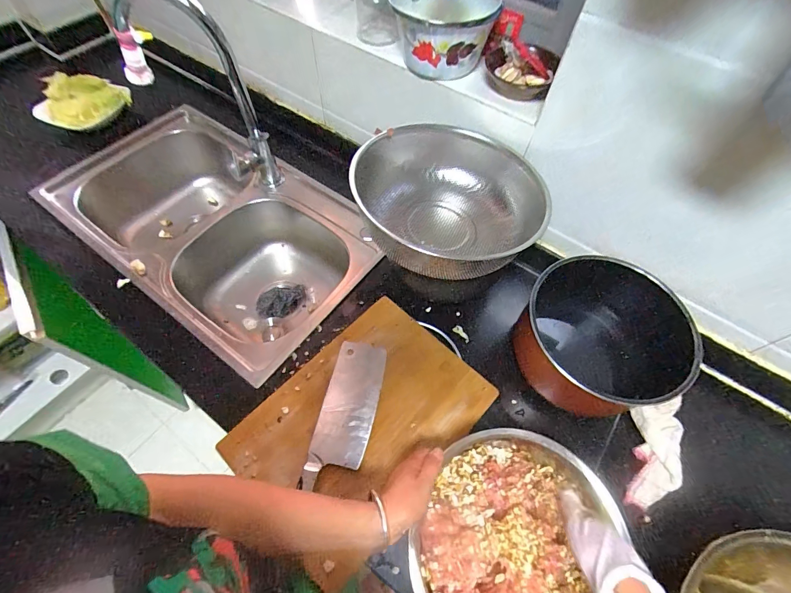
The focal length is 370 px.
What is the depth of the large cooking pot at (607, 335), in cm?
60.9
